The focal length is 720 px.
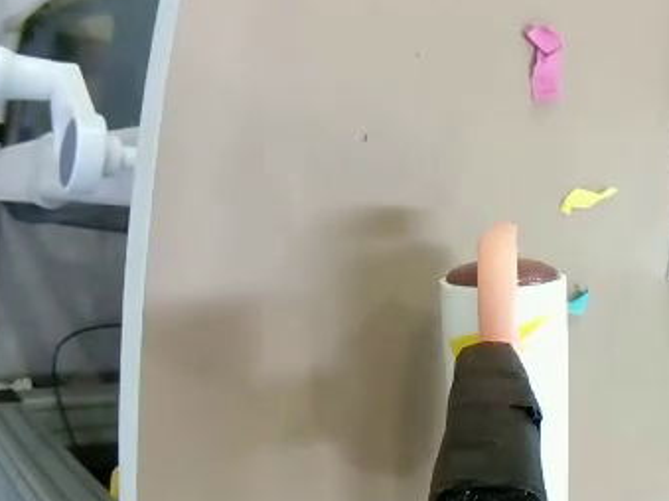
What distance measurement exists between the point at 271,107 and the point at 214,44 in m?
0.028

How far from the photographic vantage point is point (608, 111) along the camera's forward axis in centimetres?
35.2

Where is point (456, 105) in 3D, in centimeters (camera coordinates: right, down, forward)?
(4.7, -5.8, 28.0)

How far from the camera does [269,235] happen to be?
23.3 centimetres

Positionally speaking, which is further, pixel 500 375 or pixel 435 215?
pixel 435 215

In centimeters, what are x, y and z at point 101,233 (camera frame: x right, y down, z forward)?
(-36.1, -3.2, 107.8)

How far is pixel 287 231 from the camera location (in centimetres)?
23.6

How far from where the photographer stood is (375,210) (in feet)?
0.852

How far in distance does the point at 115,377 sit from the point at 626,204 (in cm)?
89.0

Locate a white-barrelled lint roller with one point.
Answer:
(553,379)

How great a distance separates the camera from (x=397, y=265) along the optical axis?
26.9cm

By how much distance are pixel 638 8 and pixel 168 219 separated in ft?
0.957

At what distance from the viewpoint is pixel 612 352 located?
383 millimetres

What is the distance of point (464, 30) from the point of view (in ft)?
0.910

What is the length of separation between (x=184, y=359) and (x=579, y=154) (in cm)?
22.0

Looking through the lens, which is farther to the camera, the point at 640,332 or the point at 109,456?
the point at 109,456

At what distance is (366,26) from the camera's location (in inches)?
9.69

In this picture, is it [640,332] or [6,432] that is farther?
[6,432]
